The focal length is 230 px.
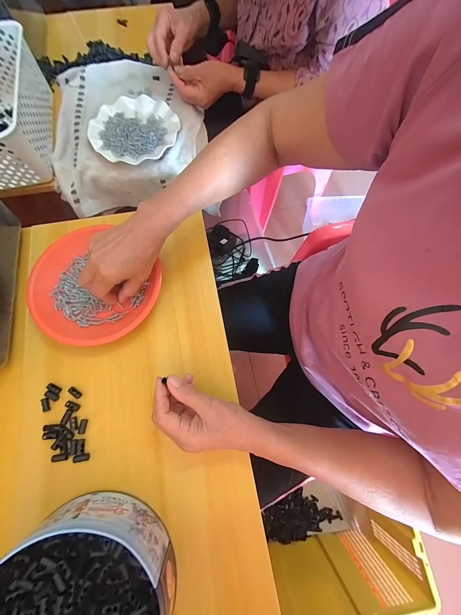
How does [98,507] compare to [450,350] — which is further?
[98,507]

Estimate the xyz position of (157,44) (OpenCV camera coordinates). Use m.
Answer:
(-0.152, -0.551, 0.491)

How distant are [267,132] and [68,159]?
1.456ft

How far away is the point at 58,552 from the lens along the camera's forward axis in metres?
0.261

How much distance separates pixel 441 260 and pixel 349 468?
0.796ft

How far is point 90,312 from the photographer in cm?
36.7

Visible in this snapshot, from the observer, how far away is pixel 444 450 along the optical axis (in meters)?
0.180

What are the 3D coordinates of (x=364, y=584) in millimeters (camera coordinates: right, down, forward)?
(319, 659, 559)

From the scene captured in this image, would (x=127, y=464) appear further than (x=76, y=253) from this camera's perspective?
No

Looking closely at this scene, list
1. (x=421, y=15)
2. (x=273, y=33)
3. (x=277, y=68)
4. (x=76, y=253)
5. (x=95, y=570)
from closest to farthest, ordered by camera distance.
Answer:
(x=421, y=15) → (x=95, y=570) → (x=76, y=253) → (x=273, y=33) → (x=277, y=68)

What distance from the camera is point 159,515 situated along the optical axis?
0.971ft

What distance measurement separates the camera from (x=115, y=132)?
0.486m

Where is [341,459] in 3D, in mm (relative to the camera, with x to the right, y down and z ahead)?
(131, 178, 276)

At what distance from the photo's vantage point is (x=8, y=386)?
32.9 centimetres

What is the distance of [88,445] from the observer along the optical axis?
31.4cm

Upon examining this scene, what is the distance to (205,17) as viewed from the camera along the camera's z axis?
1.758 feet

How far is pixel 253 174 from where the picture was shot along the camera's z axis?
33.4cm

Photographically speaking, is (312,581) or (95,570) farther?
(312,581)

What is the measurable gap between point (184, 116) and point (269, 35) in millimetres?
228

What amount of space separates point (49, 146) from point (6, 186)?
0.398 ft

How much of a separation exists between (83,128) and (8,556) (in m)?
0.707

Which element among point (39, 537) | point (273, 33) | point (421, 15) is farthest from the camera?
point (273, 33)

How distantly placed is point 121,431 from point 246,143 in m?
0.416
